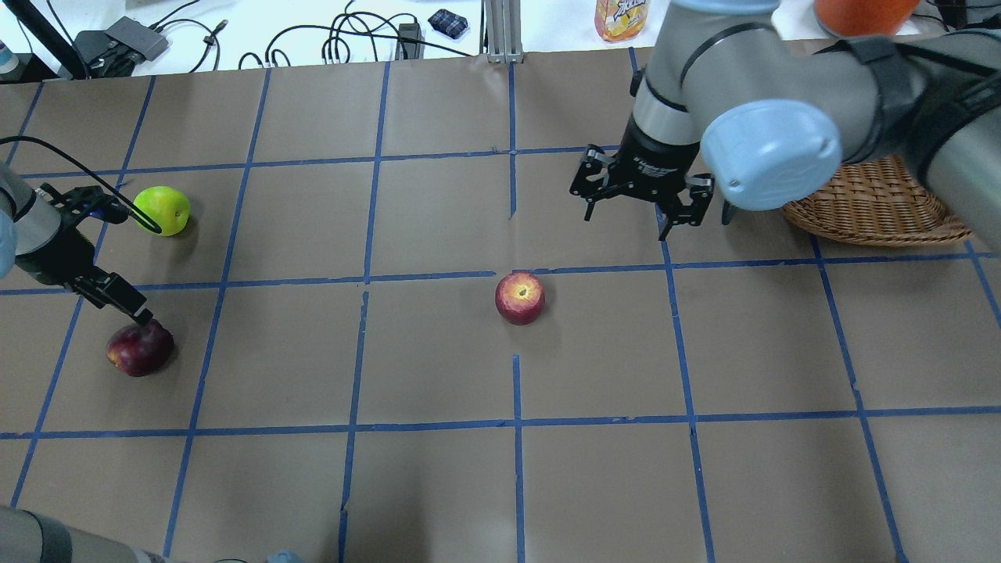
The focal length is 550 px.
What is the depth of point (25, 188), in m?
0.615
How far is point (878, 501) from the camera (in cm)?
71.9
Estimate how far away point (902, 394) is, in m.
0.772
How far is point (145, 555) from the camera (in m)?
0.401
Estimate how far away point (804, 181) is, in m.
0.361
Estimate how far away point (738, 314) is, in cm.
83.3
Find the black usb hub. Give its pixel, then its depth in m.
(116, 51), 1.229 m
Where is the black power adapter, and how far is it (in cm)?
(403, 50), 116.1 cm
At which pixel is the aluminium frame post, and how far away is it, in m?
(503, 17), 0.972 m
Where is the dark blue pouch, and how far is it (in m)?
(454, 26), 1.204 m
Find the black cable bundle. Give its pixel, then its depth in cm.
(369, 26), 121.9 cm
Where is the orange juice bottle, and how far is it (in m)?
(615, 20), 1.143 m
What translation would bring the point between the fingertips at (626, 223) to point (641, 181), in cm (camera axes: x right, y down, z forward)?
-1.1, -2.9, -12.0
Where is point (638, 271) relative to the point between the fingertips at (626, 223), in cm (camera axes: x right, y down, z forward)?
6.5, 5.6, 20.2
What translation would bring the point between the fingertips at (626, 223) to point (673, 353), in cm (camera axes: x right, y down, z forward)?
10.5, 17.8, 14.9
